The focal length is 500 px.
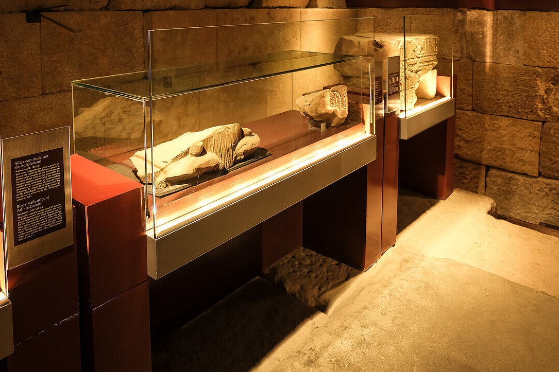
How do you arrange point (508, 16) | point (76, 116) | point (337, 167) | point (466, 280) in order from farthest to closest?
1. point (508, 16)
2. point (466, 280)
3. point (337, 167)
4. point (76, 116)

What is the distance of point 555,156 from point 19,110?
4405 millimetres

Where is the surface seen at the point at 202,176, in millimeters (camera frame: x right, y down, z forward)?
(-308, -37, 2022)

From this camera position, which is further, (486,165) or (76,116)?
(486,165)

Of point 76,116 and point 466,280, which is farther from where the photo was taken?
point 466,280

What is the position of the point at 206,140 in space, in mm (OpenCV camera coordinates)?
(-299, -189, 2077)

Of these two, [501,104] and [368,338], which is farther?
[501,104]

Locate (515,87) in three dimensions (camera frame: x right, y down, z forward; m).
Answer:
(2.24, -0.94, 4.77)

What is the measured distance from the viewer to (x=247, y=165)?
2.24m

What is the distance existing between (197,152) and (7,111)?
1.37m

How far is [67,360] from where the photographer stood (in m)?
1.73

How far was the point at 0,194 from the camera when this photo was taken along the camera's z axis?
164 cm

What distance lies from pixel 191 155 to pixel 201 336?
1.38m

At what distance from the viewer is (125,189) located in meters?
1.77

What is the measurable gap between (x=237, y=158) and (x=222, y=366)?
1.21m

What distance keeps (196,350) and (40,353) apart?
1.28 m

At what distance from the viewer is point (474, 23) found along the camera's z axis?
16.1 feet

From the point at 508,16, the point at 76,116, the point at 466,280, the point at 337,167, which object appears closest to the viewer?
the point at 76,116

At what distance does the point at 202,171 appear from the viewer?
202cm

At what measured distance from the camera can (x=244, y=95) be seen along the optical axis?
2.14 metres

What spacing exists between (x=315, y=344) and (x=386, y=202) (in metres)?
1.36

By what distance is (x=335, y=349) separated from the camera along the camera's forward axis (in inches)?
111

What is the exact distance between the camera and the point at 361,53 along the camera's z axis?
300cm
